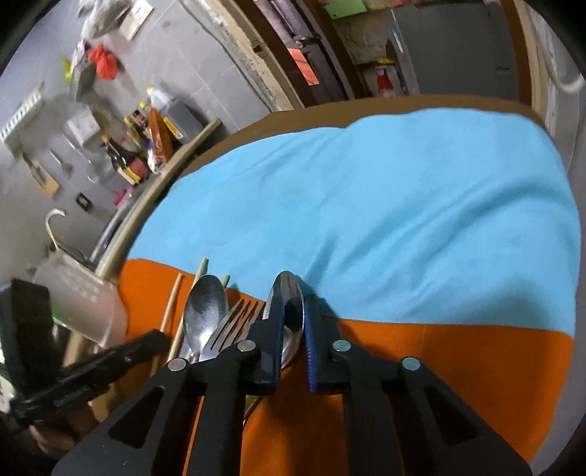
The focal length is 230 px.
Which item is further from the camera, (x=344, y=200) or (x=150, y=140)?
(x=150, y=140)

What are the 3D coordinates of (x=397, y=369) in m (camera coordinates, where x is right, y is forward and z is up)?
(0.039, 0.066, -0.045)

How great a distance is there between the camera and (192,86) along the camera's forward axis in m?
0.522

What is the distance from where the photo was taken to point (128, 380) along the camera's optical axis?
15.4 centimetres

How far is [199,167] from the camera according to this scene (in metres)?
0.300

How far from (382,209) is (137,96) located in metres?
0.978

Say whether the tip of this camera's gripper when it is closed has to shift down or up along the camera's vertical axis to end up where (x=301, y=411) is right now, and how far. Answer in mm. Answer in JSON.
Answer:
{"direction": "down", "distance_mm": 47}

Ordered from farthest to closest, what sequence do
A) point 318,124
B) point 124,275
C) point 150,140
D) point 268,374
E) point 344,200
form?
point 150,140 → point 124,275 → point 318,124 → point 344,200 → point 268,374

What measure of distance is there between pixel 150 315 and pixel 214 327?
108mm

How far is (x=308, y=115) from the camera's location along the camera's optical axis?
0.229 metres

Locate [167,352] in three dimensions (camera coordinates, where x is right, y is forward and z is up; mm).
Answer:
(-102, 151, -90)

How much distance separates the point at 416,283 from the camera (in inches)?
3.79

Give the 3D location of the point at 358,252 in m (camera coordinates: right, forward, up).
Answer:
(0.037, 0.120, -0.004)

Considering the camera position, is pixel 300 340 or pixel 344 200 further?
pixel 344 200

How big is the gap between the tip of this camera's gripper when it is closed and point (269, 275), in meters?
0.028

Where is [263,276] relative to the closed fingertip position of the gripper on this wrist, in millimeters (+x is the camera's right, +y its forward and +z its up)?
(-19, 19, 15)

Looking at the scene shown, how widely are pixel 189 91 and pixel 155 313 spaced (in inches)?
27.09

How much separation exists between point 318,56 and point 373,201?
3.914 feet

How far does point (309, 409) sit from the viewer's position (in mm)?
89

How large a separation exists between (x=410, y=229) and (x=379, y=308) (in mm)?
44

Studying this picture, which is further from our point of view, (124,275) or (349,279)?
(124,275)

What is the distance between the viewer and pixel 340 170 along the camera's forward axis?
5.84 inches

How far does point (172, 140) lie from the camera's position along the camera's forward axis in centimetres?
62.8

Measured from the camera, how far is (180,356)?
14.2cm

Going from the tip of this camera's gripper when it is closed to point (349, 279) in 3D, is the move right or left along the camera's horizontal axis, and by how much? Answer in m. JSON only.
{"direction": "right", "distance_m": 0.030}

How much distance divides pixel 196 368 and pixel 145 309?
17.6 centimetres

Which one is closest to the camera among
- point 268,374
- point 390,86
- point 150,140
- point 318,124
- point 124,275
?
point 268,374
